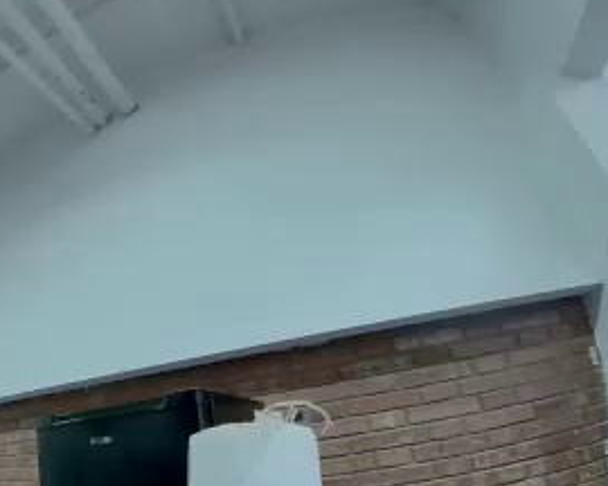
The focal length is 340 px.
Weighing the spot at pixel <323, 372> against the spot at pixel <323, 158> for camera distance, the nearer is the spot at pixel <323, 372>.
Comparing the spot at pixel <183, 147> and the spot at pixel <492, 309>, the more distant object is the spot at pixel <183, 147>.
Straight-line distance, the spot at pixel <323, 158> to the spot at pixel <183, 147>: 0.6 meters.
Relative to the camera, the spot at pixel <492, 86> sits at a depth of 1.4 meters.
